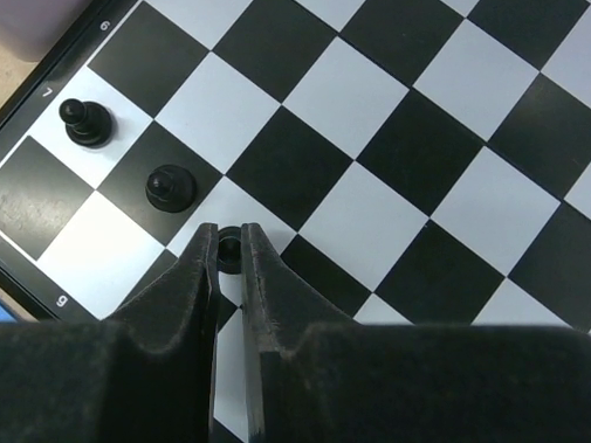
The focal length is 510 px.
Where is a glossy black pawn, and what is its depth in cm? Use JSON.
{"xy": [86, 116], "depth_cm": 16.4}
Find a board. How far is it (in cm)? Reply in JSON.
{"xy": [417, 66], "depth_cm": 17.6}
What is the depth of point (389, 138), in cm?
17.3
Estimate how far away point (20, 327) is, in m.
0.034
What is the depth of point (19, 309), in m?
0.187
